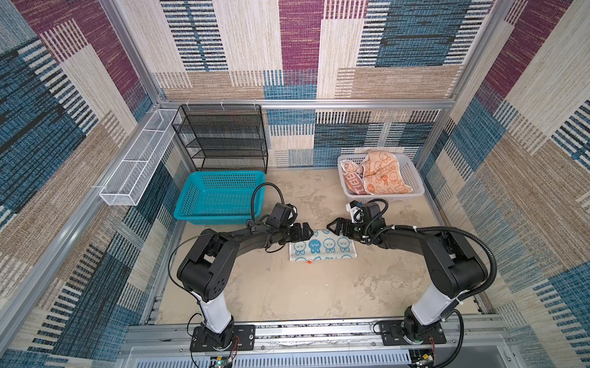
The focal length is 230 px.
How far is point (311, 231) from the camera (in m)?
0.904
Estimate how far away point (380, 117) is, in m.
1.044
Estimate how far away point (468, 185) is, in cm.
90.5
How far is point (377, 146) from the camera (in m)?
1.178
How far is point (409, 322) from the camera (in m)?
0.663
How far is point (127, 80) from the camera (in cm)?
79.5
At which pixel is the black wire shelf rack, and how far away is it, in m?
(217, 137), 1.113 m
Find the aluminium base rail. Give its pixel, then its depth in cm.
(339, 344), 74.0 cm
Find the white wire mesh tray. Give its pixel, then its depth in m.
(123, 187), 0.708 m
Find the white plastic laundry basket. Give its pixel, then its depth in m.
(411, 165), 1.106 m
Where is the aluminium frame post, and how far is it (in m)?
(434, 149), 1.122 m
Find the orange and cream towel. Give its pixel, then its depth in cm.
(383, 175), 114.0 cm
